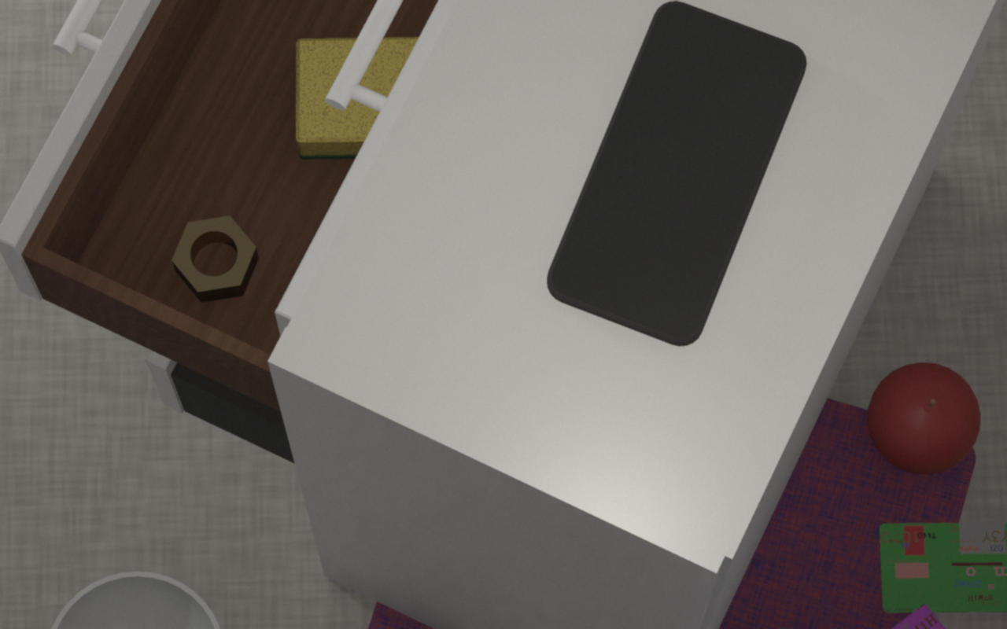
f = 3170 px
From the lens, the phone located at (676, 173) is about 1.43 m away.
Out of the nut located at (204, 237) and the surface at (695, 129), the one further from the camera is the nut located at (204, 237).
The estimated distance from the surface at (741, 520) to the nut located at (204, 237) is 0.39 m.
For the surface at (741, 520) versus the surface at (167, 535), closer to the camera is the surface at (741, 520).
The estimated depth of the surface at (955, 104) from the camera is 1.64 m.
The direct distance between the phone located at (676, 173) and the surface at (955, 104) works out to 0.27 m.
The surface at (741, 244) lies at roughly 1.43 m from the camera.
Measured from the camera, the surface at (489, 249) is 1.43 m away.
